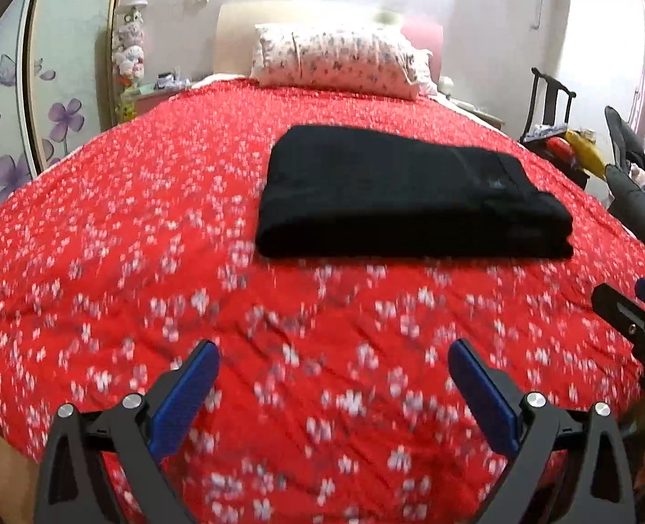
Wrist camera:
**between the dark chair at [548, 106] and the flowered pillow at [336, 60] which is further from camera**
dark chair

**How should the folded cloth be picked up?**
Grip the folded layers together and lift gently.

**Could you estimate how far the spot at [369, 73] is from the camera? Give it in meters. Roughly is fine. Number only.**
0.96

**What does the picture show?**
A folded black cloth lies on a bed with a red floral cover and a patterned pillow, with gripper jaws in the foreground.

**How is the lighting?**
Bright, with strong light at the upper right.

